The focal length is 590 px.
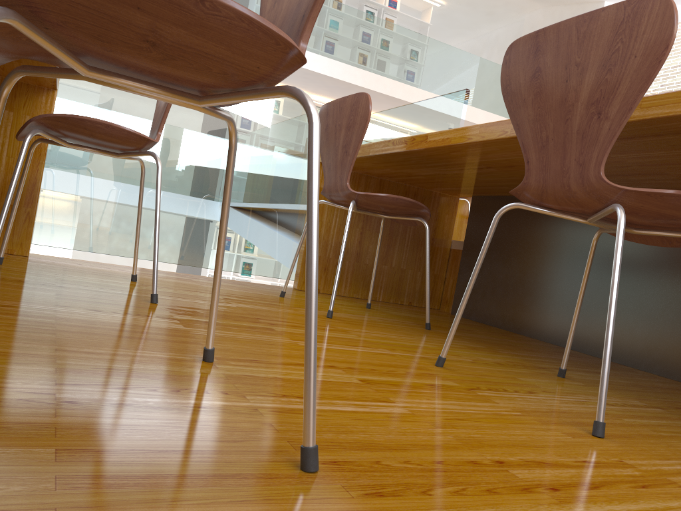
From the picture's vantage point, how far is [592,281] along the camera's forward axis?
2.06 m

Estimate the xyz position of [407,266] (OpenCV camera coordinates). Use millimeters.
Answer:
(314, 52, 2773)

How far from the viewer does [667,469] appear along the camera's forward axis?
30.6 inches

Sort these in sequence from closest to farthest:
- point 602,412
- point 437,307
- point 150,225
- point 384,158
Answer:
point 602,412, point 384,158, point 150,225, point 437,307

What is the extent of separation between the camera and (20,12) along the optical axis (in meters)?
0.52

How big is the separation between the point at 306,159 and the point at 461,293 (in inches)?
36.5

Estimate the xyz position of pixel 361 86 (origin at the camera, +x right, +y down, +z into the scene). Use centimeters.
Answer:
(27, -221, 772)

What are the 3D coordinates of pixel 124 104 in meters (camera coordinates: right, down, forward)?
(-0.79, -0.56, 2.17)

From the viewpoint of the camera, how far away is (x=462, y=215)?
4954 millimetres

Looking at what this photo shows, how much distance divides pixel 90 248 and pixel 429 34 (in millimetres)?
9875

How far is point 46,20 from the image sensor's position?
526 millimetres

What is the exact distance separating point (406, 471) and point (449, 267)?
232cm

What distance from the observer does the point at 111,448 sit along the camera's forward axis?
1.72 ft

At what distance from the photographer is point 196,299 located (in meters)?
1.63

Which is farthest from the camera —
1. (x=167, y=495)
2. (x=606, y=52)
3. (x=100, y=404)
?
(x=606, y=52)

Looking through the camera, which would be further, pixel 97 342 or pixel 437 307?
pixel 437 307

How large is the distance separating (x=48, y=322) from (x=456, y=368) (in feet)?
2.64

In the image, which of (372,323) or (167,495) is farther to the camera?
(372,323)

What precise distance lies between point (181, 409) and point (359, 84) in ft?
24.4

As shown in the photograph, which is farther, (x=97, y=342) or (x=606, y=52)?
(x=606, y=52)

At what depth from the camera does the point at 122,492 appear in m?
0.45

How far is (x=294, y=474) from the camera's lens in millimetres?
539

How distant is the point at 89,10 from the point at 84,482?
38 cm
